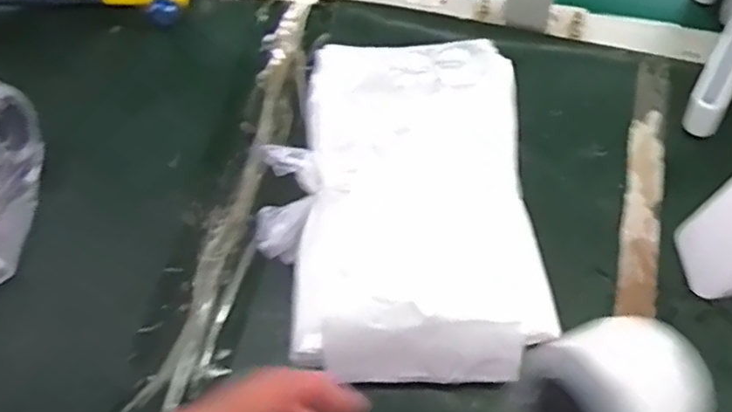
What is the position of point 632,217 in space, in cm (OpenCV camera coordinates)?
(21.1, 0.9, 47.6)

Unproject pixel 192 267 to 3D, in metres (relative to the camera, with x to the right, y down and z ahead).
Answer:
(-0.130, 0.048, 0.504)

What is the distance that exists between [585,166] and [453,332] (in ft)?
0.63

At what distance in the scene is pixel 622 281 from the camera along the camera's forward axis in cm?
46.1

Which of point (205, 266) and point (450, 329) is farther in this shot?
point (205, 266)

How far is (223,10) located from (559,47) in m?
0.30

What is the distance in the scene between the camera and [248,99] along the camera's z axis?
55.7 centimetres

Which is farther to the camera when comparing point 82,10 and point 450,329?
point 82,10

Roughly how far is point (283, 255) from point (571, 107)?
0.26 m

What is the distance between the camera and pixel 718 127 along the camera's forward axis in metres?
0.49

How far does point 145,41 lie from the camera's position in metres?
0.60

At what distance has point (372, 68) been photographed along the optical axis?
479mm

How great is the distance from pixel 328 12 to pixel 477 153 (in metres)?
0.21

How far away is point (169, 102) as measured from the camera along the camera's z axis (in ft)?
1.98

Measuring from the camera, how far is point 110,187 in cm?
60.5

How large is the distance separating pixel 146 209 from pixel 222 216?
115mm

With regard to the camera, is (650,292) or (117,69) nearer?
(650,292)

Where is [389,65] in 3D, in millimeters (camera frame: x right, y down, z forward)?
(20, -105, 481)

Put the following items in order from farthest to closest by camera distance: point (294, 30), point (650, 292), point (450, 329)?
point (294, 30) > point (650, 292) > point (450, 329)

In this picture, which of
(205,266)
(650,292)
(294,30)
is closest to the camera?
(650,292)

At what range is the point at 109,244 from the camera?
61.1 centimetres

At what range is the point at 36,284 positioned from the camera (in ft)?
1.97

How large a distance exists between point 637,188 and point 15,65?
0.55 metres
